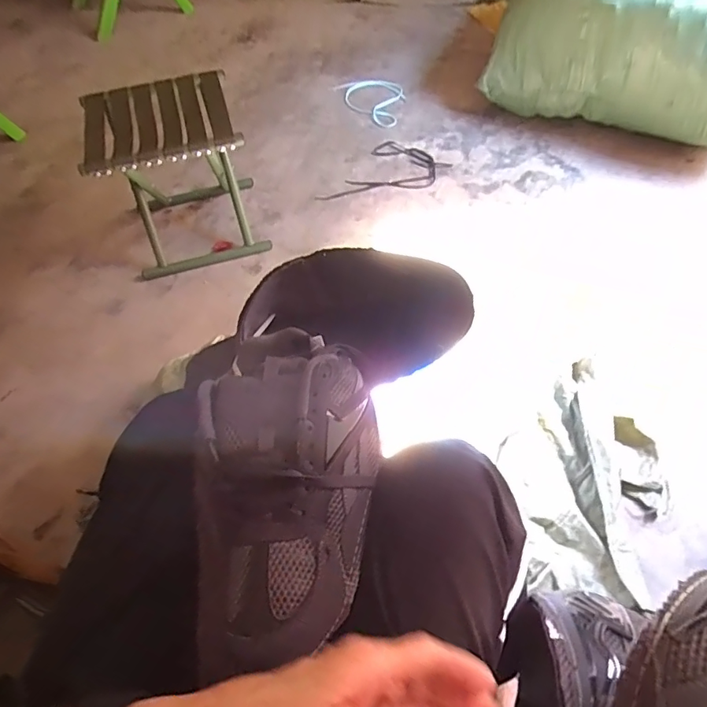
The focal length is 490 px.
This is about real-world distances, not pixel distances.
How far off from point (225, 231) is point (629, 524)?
1124mm

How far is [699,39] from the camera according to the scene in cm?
110.2

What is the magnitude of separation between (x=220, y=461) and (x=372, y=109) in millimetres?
1493

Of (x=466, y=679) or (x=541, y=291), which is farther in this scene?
(x=541, y=291)

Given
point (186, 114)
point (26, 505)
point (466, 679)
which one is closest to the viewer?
point (466, 679)

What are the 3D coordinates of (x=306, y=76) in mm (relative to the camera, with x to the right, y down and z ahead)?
(-164, -971, 1703)

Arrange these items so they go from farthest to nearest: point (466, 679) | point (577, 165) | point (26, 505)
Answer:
1. point (577, 165)
2. point (26, 505)
3. point (466, 679)

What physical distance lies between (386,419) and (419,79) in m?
1.367

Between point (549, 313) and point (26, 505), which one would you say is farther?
point (549, 313)

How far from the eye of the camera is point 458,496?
13.35 inches

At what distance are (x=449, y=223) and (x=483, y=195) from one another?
13.5 cm

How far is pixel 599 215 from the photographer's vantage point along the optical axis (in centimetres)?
121.9

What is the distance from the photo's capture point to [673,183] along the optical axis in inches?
52.18

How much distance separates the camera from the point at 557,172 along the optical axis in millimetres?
1313

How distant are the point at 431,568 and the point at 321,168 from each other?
128.7 centimetres

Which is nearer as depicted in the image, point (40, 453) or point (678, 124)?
point (40, 453)

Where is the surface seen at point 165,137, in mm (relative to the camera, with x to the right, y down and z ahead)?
(-394, -454, 1020)

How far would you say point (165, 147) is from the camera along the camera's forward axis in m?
1.003

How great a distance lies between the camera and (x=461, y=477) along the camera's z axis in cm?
34.7

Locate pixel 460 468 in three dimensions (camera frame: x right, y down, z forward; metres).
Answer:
(0.077, 0.083, 0.352)

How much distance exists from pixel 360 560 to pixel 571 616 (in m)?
0.164

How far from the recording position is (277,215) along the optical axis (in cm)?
131.9

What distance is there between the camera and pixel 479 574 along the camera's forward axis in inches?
12.95
